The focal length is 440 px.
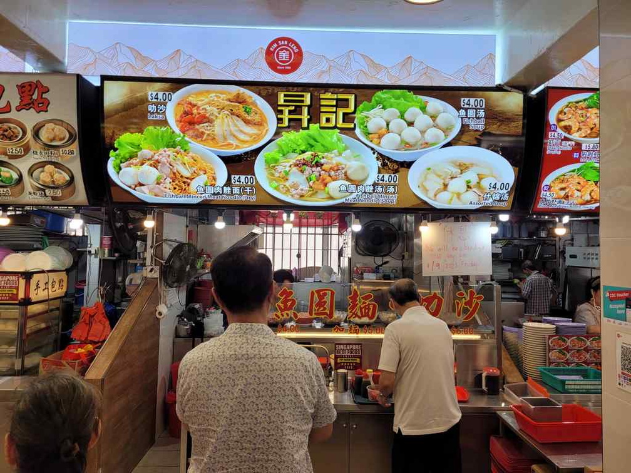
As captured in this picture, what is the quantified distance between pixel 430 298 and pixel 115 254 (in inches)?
247

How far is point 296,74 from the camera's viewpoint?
4172 mm

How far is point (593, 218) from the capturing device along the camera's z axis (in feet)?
13.3

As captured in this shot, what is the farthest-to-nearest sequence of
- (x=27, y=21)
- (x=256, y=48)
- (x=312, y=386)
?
(x=256, y=48) → (x=27, y=21) → (x=312, y=386)

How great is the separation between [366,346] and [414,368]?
1.50 metres

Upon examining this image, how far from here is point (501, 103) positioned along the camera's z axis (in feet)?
12.2

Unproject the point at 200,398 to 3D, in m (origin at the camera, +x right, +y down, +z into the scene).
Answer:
(-0.39, 0.55, 1.52)

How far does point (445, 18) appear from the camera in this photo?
12.6 feet

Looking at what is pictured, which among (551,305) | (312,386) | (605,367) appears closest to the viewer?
(312,386)

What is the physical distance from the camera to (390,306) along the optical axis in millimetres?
4734

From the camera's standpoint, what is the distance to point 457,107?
12.1ft

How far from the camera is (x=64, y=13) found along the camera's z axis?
12.6ft

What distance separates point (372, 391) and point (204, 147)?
8.21 ft

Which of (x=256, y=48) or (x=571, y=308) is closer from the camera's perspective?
(x=256, y=48)

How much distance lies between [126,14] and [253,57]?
1.14 metres

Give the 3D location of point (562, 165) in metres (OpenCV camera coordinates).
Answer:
(2.09, -0.60, 3.75)

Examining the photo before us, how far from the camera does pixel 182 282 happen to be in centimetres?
540

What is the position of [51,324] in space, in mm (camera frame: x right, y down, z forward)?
(-2976, 990, 4984)

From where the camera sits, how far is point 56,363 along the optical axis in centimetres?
394

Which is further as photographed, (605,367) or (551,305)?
(551,305)

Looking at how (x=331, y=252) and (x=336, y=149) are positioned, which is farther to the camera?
(x=331, y=252)

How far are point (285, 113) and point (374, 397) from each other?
8.24 ft

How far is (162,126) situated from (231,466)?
115 inches
